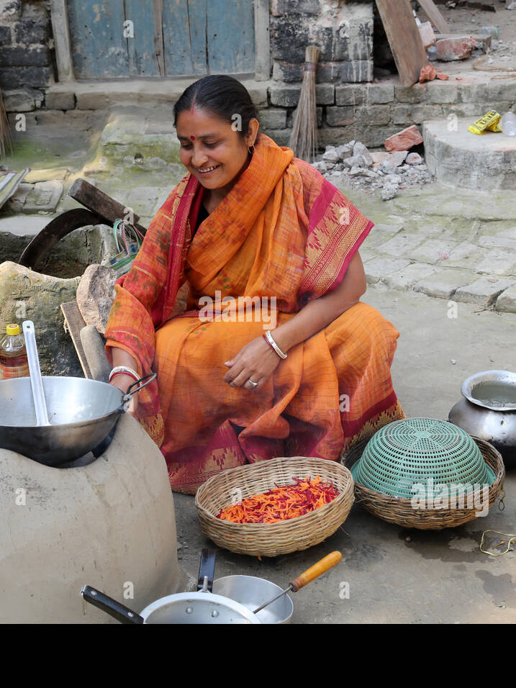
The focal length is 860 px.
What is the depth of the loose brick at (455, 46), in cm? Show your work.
Edges: (435, 50), (474, 46)
True size: about 34.0 cm
Size in pixels = sqrt((474 - 435)^2 + (50 - 46)^2) = 39 px
Distance from the camera = focal length * true size / size in pixels = 860 * 34.0 / 39 = 749.7 cm
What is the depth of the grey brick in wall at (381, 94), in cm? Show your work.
Edges: (365, 93), (395, 93)
True size: about 23.2 cm
Size in pixels = 395 - 365 = 30 px
Distance from the camera = focal length * true size / size in pixels = 860 * 23.2 / 30 = 665.1 cm
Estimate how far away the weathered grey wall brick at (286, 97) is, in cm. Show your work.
Edges: (268, 92), (300, 92)
True size: about 26.1 cm
Size in pixels = 300 - 268 = 32 px
Distance from the camera = focal length * true size / size in pixels = 860 * 26.1 / 32 = 701.4 cm
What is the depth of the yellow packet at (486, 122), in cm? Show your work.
Edges: (467, 127), (499, 123)
True size: about 23.8 cm
Size in pixels = sqrt((499 - 467)^2 + (127 - 123)^2) = 32 px
Distance from the camera = focal length * true size / size in pixels = 860 * 23.8 / 32 = 639.6 cm
